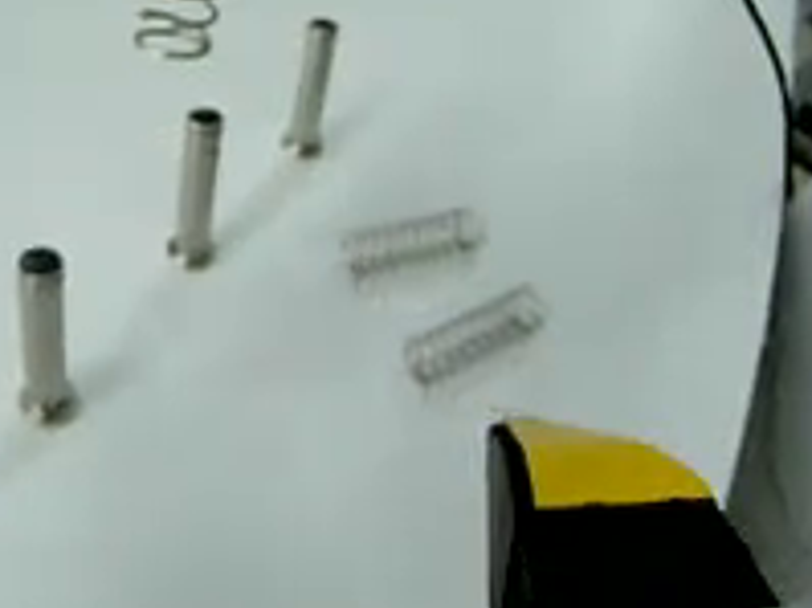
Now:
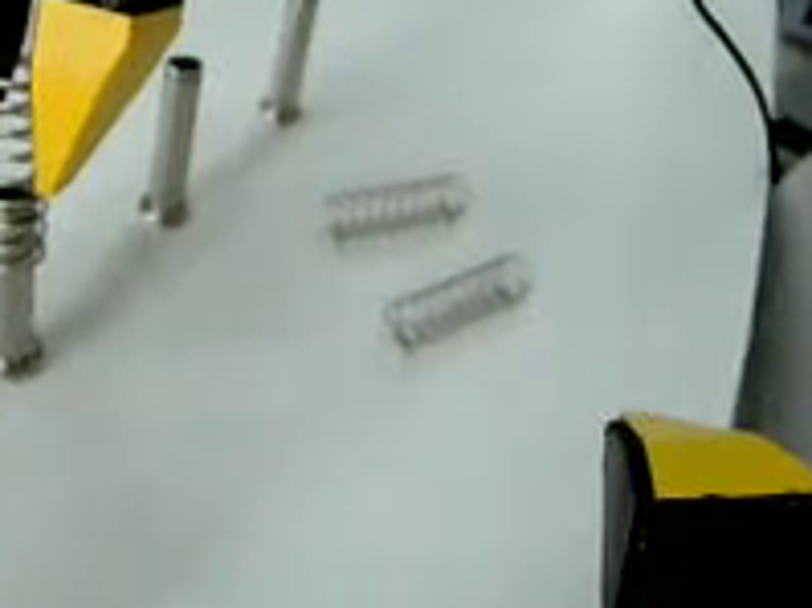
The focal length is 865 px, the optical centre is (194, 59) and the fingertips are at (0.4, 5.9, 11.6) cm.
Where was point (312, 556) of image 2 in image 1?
[330, 592]
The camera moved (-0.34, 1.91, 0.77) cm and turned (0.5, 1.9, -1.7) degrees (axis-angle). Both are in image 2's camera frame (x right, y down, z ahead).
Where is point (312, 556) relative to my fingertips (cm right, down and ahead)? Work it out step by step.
Same point in image 1: (330, 592)
Lens distortion: too large to triangulate
Depth by eye ≈ 18.1 cm
Right of the camera ≈ 2.8 cm
Down from the camera ≈ 11.9 cm
From the fingertips = (right, down, depth) - fingertips = (2.8, 11.9, 18.1) - (0.4, 5.9, 11.6) = (2.4, 6.0, 6.5) cm
Between the fingers? no
